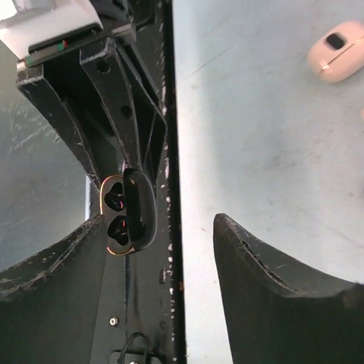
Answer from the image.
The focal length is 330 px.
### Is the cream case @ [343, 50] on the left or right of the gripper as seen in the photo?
right

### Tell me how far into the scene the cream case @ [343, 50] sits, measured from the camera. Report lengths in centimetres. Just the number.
28.4

